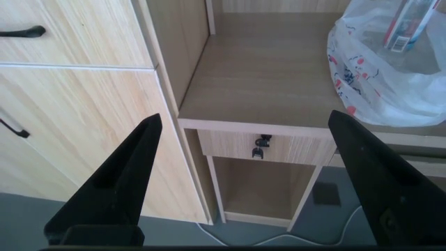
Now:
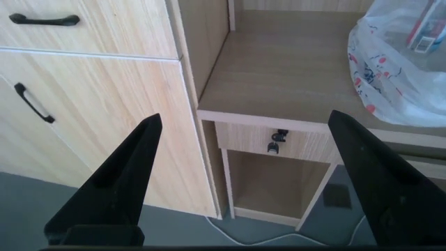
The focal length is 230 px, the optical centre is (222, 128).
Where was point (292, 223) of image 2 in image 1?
[283, 224]
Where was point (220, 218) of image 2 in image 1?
[211, 223]
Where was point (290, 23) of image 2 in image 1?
[271, 25]
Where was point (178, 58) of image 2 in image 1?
[153, 67]
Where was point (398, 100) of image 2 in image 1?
[377, 101]
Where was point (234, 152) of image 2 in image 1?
[219, 158]
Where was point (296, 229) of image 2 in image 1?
[287, 229]
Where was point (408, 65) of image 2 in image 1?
[384, 66]
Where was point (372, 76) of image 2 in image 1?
[352, 77]
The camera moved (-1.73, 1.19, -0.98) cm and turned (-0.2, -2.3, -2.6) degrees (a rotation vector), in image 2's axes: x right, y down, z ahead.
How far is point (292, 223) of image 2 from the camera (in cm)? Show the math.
Match in image 1: (283, 224)
Lens distortion: small
With the camera's turn undone = (283, 224) rotated by (0.2, 2.3, 2.6) degrees = (288, 227)
Shift in x = 288 − 292 = -4 px, too small to triangulate
Depth ≈ 89.2 cm
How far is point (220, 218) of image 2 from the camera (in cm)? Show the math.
Match in image 1: (211, 223)
Lens distortion: small
With the camera's turn undone = (211, 223) rotated by (0.2, 2.3, 2.6) degrees = (216, 222)
Shift in x = 216 − 220 = -4 px, too small to triangulate
Depth ≈ 92.5 cm
